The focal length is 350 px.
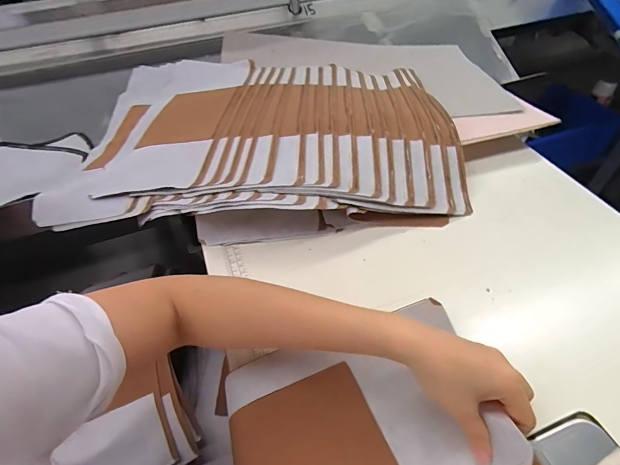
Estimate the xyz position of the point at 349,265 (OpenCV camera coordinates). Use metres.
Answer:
(0.048, 0.040, 0.432)

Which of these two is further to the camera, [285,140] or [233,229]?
[285,140]

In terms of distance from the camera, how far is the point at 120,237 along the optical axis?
45.87 inches

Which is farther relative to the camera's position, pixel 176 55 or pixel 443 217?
pixel 176 55

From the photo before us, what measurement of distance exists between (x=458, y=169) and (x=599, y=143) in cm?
106.4

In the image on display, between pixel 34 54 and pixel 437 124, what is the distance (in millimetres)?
808

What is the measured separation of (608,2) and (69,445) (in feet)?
5.105

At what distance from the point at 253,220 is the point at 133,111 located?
1.382 ft

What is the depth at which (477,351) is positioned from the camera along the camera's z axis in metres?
0.280

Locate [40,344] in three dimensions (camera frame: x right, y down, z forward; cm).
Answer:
(-16.6, 6.9, 21.7)

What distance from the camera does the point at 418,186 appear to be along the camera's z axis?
0.479 m

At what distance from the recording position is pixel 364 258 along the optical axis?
437mm

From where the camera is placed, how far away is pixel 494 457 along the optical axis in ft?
0.932

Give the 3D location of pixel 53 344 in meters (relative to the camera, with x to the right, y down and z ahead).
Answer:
(-0.162, 0.070, 0.222)

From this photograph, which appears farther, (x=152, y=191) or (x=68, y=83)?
(x=68, y=83)

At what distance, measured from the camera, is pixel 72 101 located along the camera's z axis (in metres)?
0.752

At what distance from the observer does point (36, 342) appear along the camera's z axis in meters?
0.217

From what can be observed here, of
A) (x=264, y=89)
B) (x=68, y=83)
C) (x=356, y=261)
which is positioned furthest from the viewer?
(x=68, y=83)

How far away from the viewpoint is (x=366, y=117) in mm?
553

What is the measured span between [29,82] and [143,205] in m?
0.509

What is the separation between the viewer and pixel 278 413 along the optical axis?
12.70 inches

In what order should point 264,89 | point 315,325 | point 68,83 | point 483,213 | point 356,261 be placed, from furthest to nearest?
point 68,83 → point 264,89 → point 483,213 → point 356,261 → point 315,325

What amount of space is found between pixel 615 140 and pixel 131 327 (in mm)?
1596
